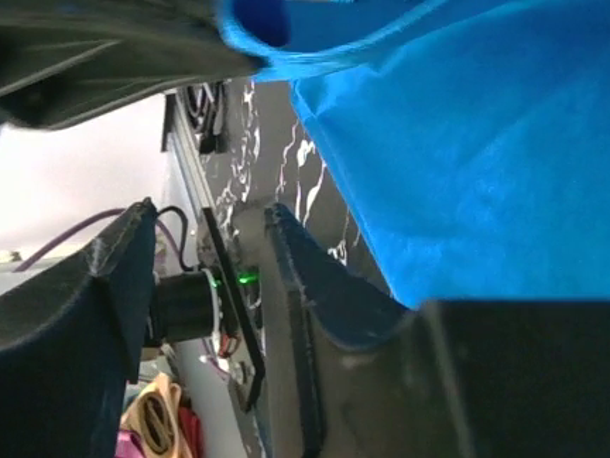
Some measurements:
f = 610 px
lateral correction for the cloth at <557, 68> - Right.
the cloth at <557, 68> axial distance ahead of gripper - 0.051 meters.
